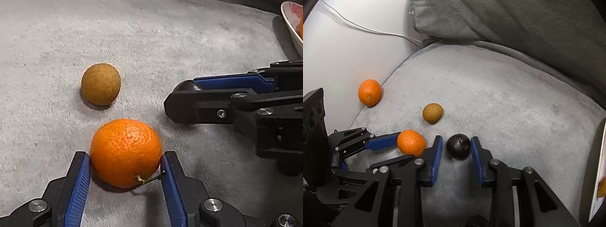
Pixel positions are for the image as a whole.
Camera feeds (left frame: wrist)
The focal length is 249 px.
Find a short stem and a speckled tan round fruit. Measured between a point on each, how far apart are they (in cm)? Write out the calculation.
Short stem: pixel (149, 179), depth ~ 12.0 cm
Speckled tan round fruit: pixel (100, 84), depth ~ 14.6 cm
Difference across the image ~ 5.6 cm
Depth difference = 14.6 - 12.0 = 2.6 cm
Distance = sqrt(difference across the image**2 + depth difference**2) = sqrt(5.6**2 + 2.6**2) = 6.2 cm
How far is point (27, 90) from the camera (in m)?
0.151
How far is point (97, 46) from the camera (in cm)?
18.8
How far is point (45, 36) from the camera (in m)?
0.184
